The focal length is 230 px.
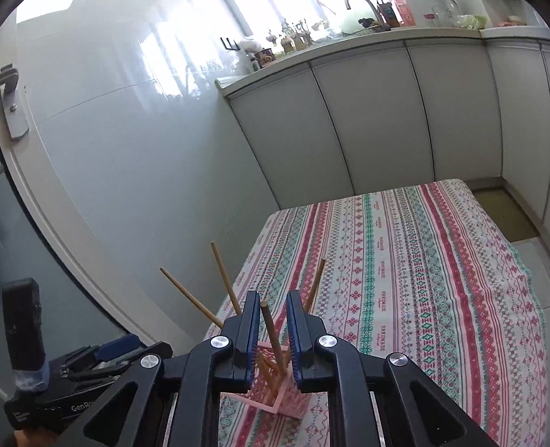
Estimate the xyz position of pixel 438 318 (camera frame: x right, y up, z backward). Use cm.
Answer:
(24.2, -13.5, -25.6)

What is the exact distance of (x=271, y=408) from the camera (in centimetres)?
17.3

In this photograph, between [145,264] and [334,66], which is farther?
[334,66]

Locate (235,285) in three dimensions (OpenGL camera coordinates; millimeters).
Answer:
(-92, -142, -517)

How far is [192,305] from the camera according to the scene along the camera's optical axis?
2.056ft

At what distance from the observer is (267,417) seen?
0.240 meters

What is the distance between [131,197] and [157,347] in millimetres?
479

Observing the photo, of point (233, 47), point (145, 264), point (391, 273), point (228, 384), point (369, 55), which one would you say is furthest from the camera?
point (233, 47)

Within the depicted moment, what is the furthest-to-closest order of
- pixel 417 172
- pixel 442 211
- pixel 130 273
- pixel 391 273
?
pixel 417 172
pixel 130 273
pixel 442 211
pixel 391 273

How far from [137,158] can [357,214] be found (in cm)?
59.8

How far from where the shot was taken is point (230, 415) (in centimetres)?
25.6

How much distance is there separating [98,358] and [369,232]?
525mm

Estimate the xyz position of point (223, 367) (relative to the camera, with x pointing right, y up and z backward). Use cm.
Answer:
(-1.8, -4.9, -6.7)

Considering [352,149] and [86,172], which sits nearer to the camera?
[86,172]

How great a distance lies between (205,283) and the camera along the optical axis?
0.695 meters

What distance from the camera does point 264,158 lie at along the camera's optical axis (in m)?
1.094

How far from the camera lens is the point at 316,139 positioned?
95.6cm

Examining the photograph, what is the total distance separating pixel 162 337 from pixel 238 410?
0.219 m

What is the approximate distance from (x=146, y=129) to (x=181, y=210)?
0.893 ft

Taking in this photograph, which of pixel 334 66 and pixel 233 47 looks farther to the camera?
pixel 233 47

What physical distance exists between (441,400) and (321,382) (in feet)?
0.134

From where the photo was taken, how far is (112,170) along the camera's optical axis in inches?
18.19

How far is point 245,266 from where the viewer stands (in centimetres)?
56.0
